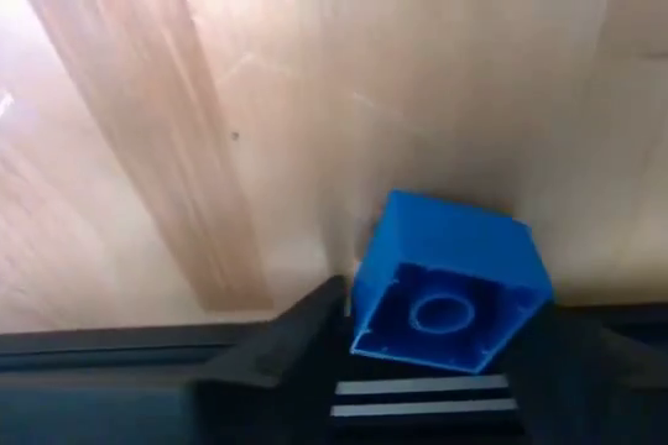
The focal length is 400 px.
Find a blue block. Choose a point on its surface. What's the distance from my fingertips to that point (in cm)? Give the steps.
Where the fingertips would meet: at (414, 296), depth ~ 11.0 cm
Blue block: at (452, 288), depth ~ 7.7 cm
Ahead = object depth - fingertip depth = 7.7 - 11.0 = -3.3 cm
Right of the fingertips ~ 0.4 cm
Down from the fingertips ~ -0.7 cm
Total distance = sqrt(ahead**2 + right**2 + down**2) = sqrt((-3.3)**2 + 0.4**2 + (-0.7)**2) = 3.4 cm
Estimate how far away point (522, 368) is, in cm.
8.6
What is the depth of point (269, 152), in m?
0.08
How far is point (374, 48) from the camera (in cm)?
7.0
